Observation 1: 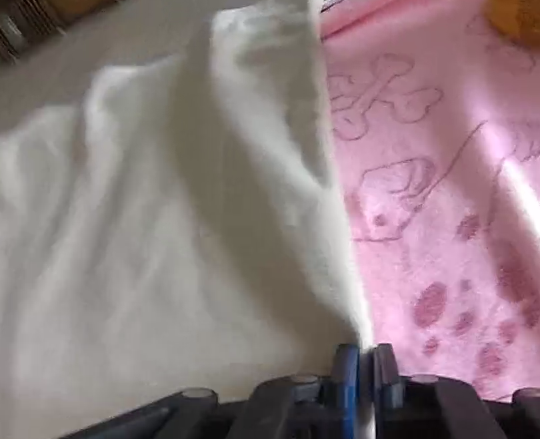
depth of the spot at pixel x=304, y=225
19.3 cm
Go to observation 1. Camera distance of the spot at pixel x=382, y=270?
17.4 cm
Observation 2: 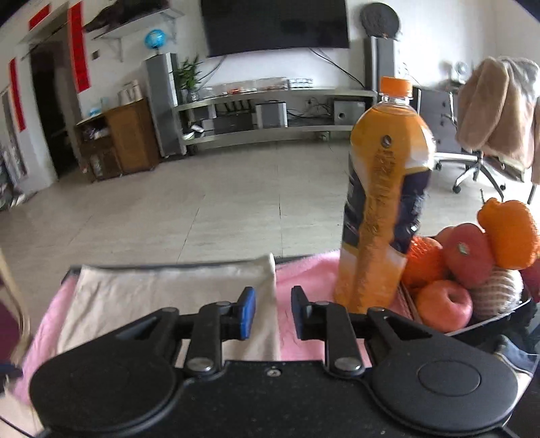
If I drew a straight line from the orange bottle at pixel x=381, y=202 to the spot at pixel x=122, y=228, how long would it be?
140.8 cm
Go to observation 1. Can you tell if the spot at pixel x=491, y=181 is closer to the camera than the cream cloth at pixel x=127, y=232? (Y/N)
Y
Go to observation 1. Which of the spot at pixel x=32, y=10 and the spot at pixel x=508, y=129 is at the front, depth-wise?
the spot at pixel x=508, y=129
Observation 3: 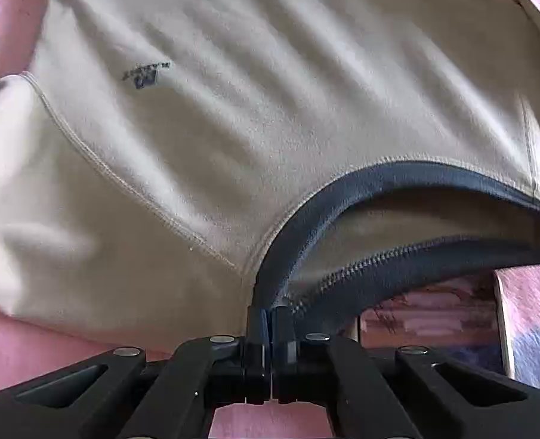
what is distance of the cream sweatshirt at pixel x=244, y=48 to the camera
29.0 cm
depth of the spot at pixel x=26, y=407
6.5 cm
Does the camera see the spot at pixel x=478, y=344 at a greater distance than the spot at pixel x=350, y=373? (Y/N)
Y
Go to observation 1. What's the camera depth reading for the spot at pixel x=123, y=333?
20.3 cm
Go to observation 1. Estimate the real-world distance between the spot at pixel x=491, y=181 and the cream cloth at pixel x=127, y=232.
17.2 cm
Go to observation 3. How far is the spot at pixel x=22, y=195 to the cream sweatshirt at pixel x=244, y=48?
17.4 cm
